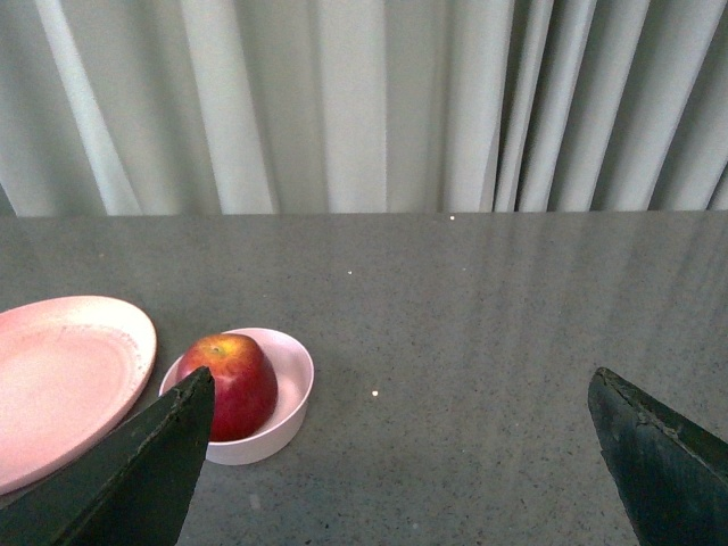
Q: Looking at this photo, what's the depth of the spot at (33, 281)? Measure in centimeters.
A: 58.0 cm
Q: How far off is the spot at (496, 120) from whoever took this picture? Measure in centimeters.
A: 63.4 cm
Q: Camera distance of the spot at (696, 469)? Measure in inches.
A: 2.8 in
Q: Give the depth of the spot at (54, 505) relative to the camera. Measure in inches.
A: 2.4 in
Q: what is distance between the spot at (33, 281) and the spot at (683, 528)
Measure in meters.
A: 0.699 m
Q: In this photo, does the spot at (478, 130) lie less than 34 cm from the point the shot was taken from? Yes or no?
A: no
